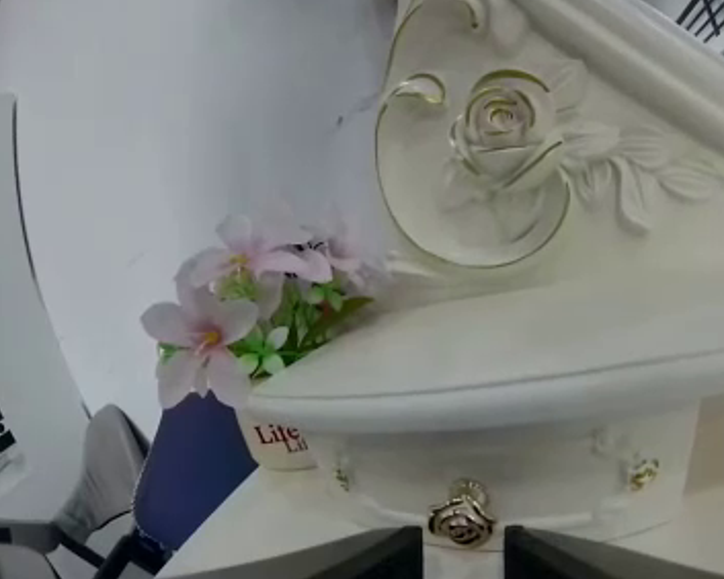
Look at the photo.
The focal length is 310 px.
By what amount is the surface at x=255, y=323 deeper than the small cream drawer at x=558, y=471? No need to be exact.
Approximately 0.08m

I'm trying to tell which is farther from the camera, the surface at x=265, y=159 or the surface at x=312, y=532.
The surface at x=265, y=159

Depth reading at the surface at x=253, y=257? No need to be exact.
Approximately 0.18m

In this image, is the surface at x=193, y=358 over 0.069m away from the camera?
Yep

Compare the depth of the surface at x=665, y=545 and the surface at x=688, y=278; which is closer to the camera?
The surface at x=665, y=545

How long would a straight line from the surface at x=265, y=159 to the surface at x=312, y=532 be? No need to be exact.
Approximately 0.31m

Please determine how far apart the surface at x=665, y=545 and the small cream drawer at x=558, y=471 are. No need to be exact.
Approximately 0.07m

